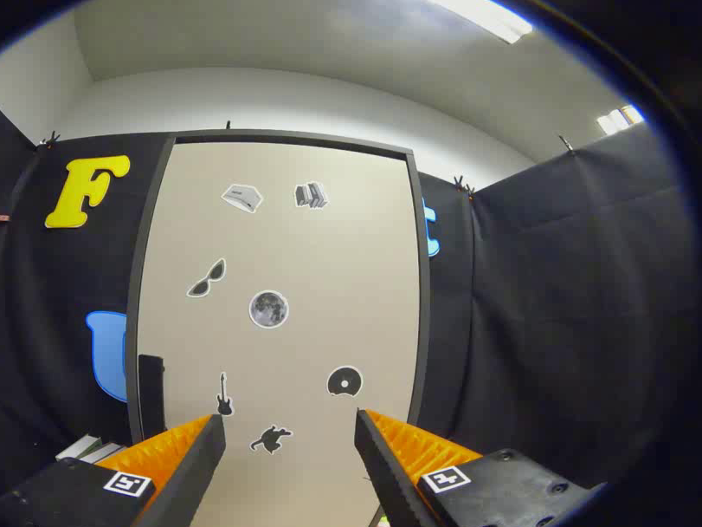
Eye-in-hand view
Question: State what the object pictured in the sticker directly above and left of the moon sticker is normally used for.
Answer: Sunglasses are normally used to shield the eyes from bright light.

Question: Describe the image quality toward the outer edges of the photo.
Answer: Fisheye distortion with dark corners.

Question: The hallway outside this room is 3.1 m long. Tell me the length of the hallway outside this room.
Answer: The hallway outside this room is 3.1 m long.

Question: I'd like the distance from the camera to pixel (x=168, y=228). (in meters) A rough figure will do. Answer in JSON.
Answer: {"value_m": 0.29}

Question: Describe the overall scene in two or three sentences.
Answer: A tall beige panel with a dark frame stands in front of black fabric walls, with several black, grey and white picture stickers on it. Yellow and blue letter-like shapes are fixed to the fabric around it. Two gripper fingers with orange pads and black-and-white markers reach in from the bottom.

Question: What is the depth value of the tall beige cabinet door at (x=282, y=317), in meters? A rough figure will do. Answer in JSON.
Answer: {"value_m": 0.31}

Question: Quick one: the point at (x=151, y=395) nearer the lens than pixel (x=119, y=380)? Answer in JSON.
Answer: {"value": true}

